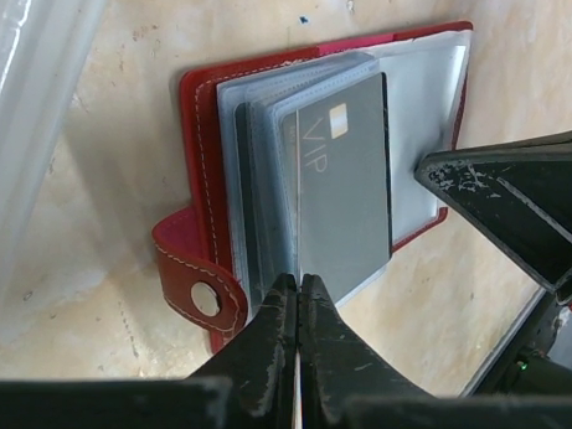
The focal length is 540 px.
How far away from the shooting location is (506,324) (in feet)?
1.43

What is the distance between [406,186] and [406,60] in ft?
0.20

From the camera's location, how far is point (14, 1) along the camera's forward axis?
120mm

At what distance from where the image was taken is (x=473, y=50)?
0.901 feet

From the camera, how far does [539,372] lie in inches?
16.82

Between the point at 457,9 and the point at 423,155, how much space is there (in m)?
0.07

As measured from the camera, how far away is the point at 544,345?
0.49 metres

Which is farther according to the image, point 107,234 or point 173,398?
point 107,234

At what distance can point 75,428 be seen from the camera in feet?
0.10

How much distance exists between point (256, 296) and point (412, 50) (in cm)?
12.4

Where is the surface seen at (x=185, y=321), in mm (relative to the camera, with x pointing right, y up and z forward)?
(-34, -36, 182)

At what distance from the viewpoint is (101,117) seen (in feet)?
0.47

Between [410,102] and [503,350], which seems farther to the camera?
[503,350]

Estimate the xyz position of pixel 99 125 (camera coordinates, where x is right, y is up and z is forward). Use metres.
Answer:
(-0.049, 0.023, 0.142)

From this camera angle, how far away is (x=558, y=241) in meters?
0.23

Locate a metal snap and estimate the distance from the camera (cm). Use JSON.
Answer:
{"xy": [201, 291], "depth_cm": 15.3}

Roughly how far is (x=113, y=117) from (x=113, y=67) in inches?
0.51
